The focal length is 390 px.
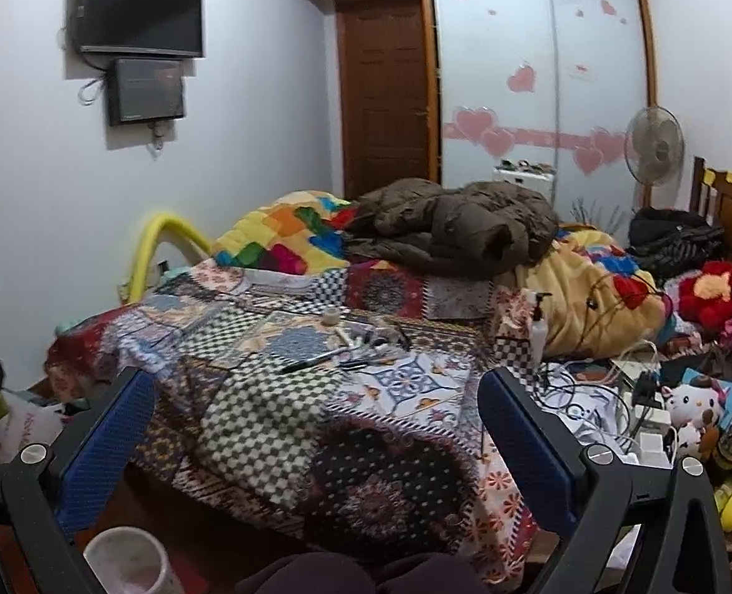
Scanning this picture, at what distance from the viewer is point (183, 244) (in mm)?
1750

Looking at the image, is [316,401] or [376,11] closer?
[316,401]

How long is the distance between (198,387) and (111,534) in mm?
398

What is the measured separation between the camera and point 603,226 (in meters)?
2.198

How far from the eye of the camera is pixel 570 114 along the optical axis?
199.6 centimetres

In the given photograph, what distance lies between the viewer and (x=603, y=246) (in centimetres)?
114.6

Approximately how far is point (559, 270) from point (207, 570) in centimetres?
111.0

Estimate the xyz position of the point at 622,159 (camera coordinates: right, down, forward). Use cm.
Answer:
(170.8, -82.4, 198.6)

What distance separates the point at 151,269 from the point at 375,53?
2477 millimetres

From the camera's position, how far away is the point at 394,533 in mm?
484

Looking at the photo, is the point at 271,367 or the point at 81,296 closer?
the point at 271,367

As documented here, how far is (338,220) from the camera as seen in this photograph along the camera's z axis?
134.3cm

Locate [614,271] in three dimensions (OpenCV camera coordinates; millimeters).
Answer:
(670, -53, 879)

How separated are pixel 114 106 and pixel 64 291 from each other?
2.503 feet

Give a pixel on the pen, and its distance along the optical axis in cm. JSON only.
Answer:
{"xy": [313, 362], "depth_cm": 68.2}

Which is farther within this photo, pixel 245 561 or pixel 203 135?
pixel 203 135

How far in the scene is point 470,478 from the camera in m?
0.482

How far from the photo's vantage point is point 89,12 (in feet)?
2.737
